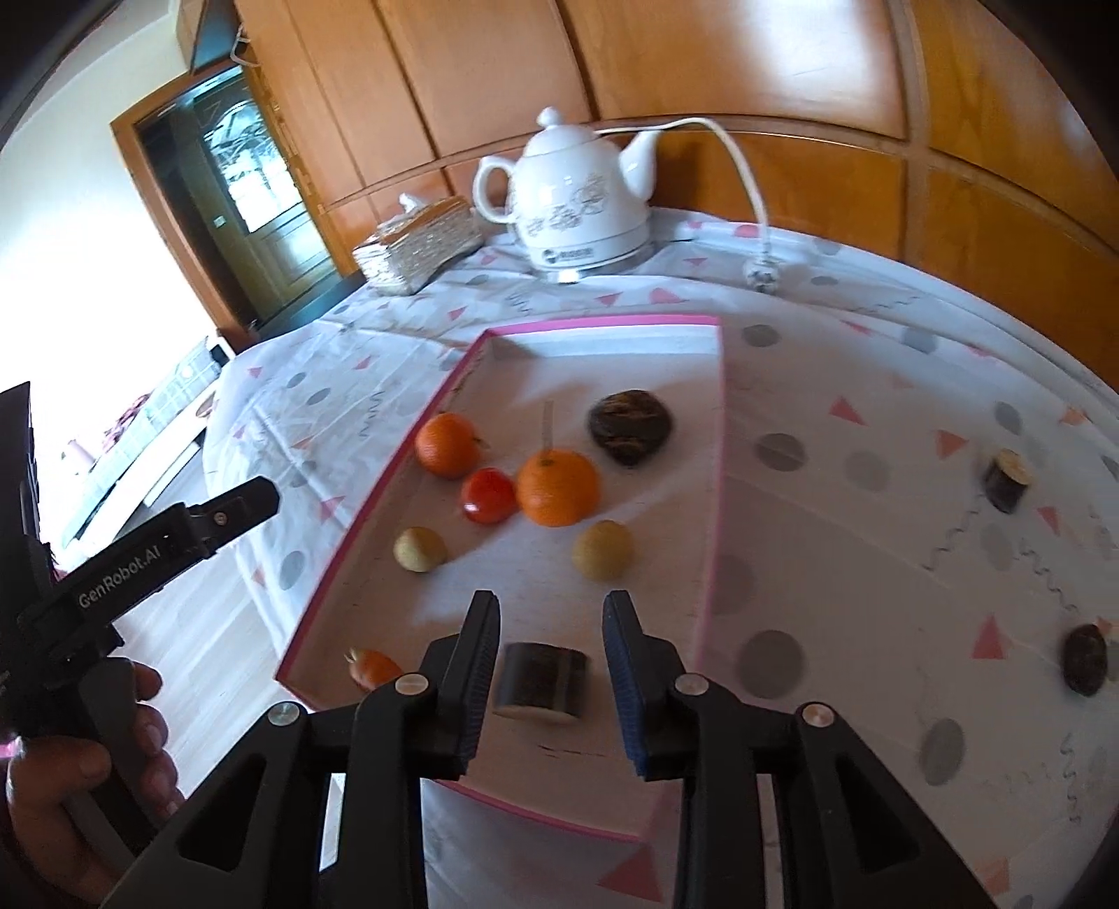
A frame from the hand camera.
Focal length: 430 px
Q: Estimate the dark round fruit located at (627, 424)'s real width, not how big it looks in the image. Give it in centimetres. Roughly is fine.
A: Width-wise, the dark round fruit located at (627, 424) comes in at 4 cm.
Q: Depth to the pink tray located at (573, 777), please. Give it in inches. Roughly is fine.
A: The pink tray located at (573, 777) lies at roughly 6 in from the camera.
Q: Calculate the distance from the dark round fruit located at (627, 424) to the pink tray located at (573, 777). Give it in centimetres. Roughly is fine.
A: The pink tray located at (573, 777) lies at a distance from the dark round fruit located at (627, 424) of about 17 cm.
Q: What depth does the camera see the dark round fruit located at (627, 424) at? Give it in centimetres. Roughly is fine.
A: The dark round fruit located at (627, 424) is at a depth of 22 cm.
